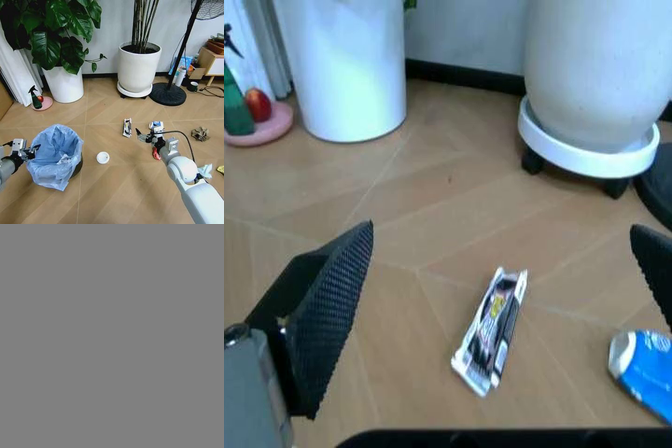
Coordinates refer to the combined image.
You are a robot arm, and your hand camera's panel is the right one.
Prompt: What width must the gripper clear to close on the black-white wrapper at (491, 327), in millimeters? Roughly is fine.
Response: 74

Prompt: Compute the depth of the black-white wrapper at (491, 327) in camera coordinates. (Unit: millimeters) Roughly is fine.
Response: 518

